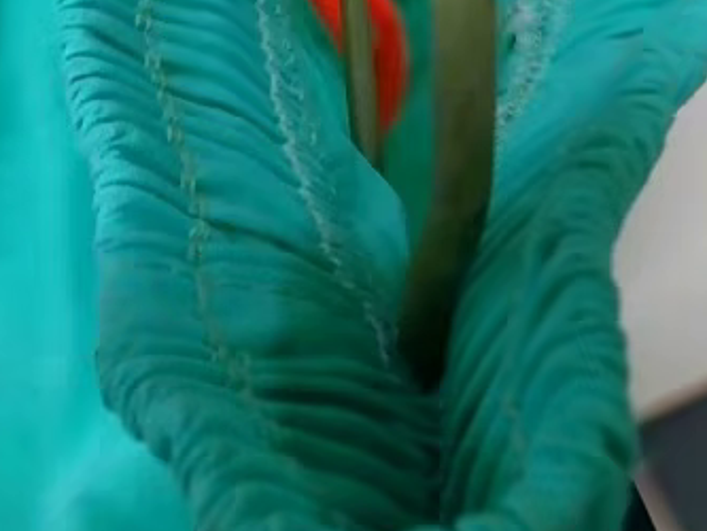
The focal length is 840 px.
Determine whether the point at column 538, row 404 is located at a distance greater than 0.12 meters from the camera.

No

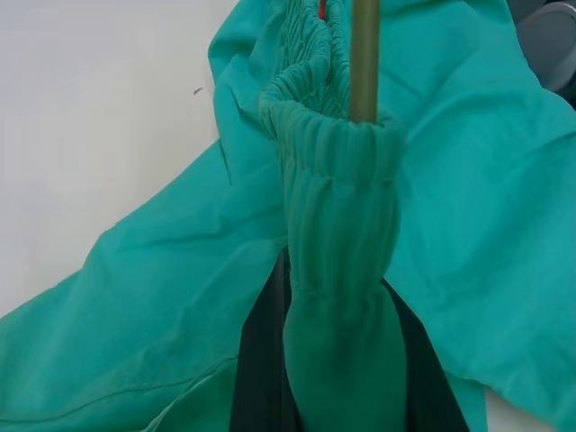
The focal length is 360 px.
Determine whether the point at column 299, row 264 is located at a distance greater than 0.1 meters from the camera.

No

